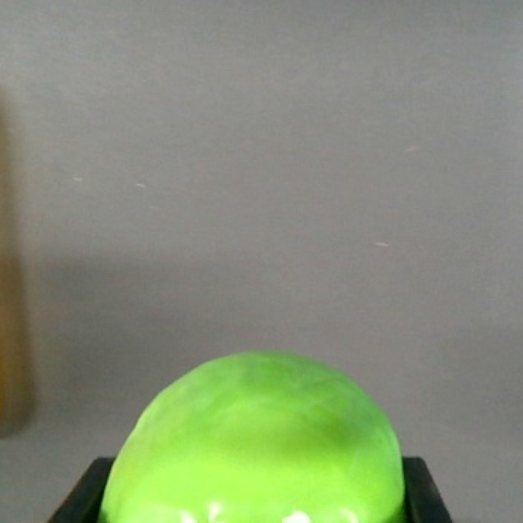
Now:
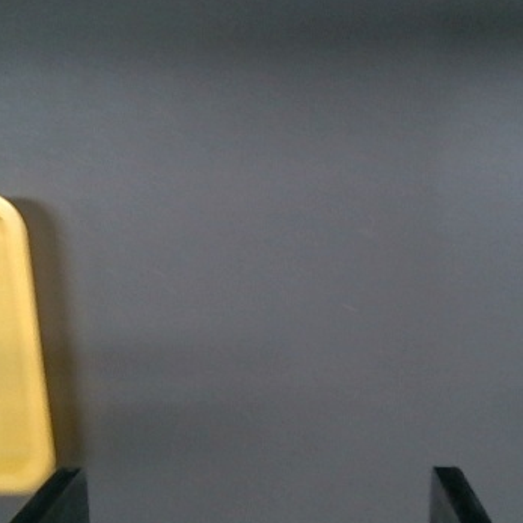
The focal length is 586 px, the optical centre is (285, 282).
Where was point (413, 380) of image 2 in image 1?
[448, 337]
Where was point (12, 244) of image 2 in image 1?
out of view
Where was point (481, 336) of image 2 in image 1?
out of view
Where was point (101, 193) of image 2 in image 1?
[65, 72]
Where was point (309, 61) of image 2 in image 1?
out of view
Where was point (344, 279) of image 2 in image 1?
[375, 207]
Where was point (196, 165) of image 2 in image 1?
[193, 41]
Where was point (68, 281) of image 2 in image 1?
[19, 186]
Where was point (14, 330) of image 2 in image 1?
out of view
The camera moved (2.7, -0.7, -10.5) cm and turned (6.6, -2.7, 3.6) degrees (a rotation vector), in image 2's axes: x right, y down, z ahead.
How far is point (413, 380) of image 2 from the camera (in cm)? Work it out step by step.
In image 1: (448, 337)
Lens distortion: small
Without the rotation = (448, 337) rotated by (-6.6, 2.7, -3.6) degrees = (487, 396)
Shift in x = 487 - 413 = 74 px
Pixels from centre = 487 - 285 = 202 px
Depth = (focal length * move right - pixels from centre * move ahead) / shift = (586 * 2.7 - 202 * (-10.5)) / 74 = (1582.2 - (-2121)) / 74 = 3703.2 / 74 = 50.0 cm
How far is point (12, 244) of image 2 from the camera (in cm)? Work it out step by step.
In image 1: out of view, so can't triangulate
Depth by eye ~ 48.4 cm
